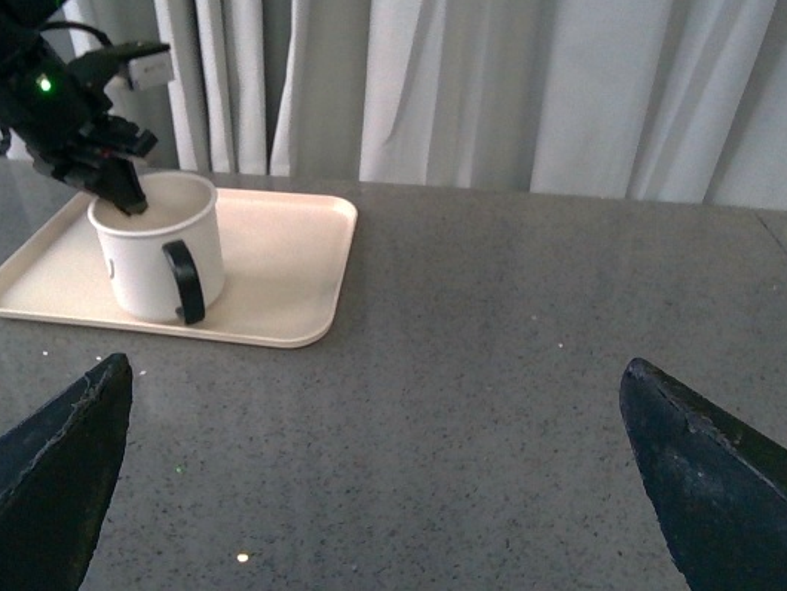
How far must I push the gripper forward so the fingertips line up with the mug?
about 0.286 m
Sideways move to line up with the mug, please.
left: 0.129 m
